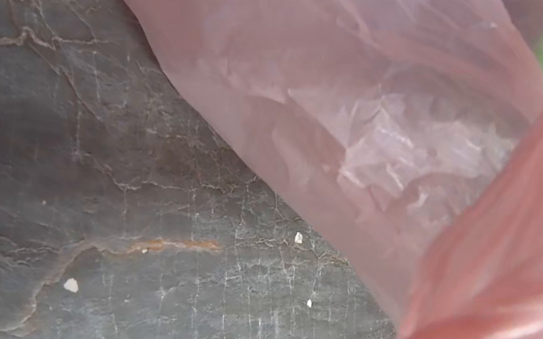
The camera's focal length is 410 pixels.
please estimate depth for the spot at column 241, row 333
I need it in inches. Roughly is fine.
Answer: 10 in.
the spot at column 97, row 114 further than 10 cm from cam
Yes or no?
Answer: Yes.
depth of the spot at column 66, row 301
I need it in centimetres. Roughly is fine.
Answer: 19 cm.
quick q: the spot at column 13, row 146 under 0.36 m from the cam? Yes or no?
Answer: Yes.
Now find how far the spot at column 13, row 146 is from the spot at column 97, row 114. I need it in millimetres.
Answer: 40 mm.
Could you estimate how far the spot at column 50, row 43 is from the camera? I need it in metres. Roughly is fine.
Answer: 0.20 m.
